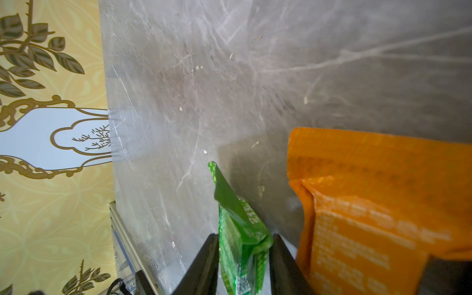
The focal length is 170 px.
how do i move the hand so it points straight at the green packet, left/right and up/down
3 mm right; 17 mm up
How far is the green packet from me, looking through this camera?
around 77 mm
